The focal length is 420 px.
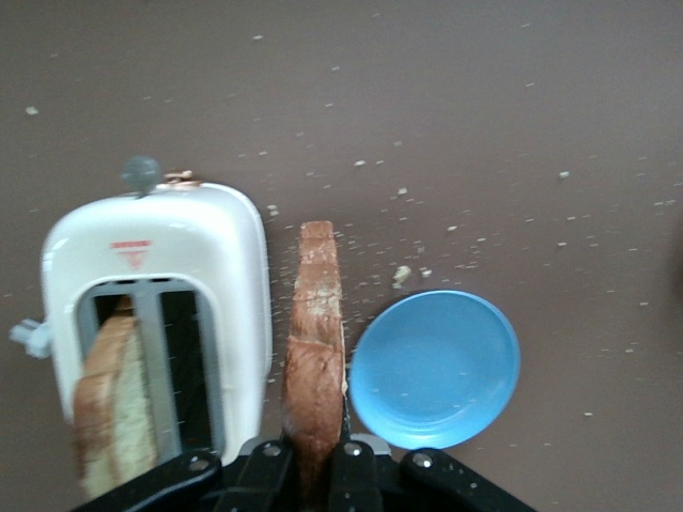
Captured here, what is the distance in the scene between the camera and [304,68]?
40.1 centimetres

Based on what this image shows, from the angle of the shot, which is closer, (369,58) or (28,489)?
(369,58)

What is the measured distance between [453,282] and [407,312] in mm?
65

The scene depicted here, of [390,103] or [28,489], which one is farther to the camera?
[28,489]

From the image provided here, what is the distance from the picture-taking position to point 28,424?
1.436 ft

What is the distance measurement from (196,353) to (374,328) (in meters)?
0.204

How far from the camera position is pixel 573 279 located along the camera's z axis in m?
0.487

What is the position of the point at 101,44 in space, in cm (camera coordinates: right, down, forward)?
(-21.7, -19.1, 37.5)

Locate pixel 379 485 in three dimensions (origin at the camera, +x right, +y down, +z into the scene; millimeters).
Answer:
(10, 59, 105)

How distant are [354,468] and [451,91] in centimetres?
40.3

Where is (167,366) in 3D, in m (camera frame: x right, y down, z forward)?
(-0.120, 0.076, 0.285)

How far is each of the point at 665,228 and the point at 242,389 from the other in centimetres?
51.4

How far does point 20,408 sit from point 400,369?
1.339 ft

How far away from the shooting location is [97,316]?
0.892ft

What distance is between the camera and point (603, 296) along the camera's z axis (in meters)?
0.497

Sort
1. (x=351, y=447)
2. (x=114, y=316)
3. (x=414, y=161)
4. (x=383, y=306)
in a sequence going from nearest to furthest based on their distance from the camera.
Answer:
(x=351, y=447)
(x=114, y=316)
(x=414, y=161)
(x=383, y=306)

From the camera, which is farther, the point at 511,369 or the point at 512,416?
the point at 512,416

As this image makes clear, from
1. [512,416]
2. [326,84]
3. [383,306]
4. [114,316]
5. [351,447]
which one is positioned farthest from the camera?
[512,416]

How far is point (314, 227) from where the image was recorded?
0.634 ft

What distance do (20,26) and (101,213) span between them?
24.3 cm

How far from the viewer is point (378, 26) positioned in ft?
1.318

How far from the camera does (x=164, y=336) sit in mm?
282

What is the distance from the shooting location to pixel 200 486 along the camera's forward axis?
104 millimetres
